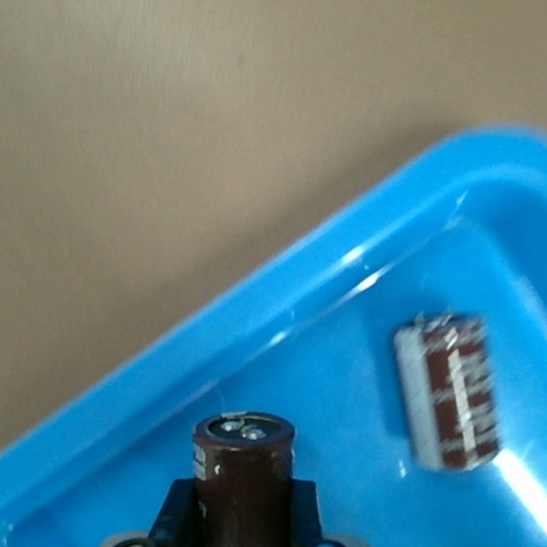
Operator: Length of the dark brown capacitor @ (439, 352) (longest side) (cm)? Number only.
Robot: 4.8
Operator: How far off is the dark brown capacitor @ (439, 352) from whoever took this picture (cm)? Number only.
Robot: 16.1
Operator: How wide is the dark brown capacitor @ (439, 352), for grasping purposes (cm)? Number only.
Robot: 2.6
